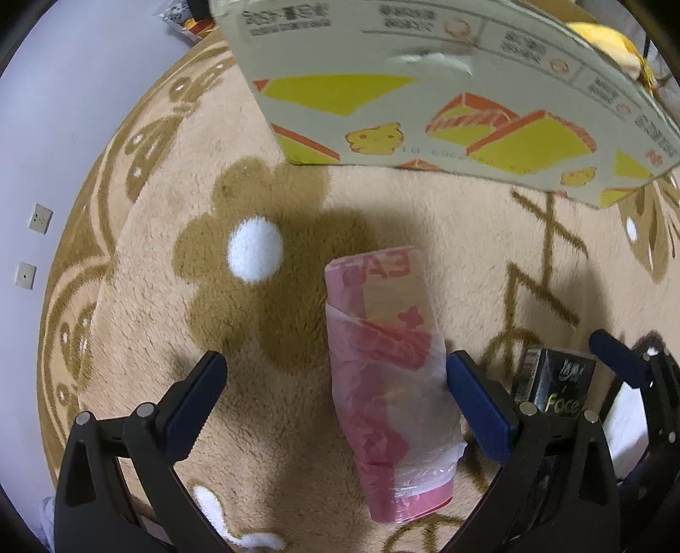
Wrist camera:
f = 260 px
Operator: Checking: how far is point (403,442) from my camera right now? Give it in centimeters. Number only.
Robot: 9.2
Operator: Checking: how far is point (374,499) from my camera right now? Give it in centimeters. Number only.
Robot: 8.9
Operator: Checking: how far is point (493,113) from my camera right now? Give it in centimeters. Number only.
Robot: 7.7
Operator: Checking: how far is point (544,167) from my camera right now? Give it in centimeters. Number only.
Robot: 10.2
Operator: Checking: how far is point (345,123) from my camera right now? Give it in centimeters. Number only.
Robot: 10.2
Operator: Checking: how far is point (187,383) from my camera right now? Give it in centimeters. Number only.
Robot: 7.8
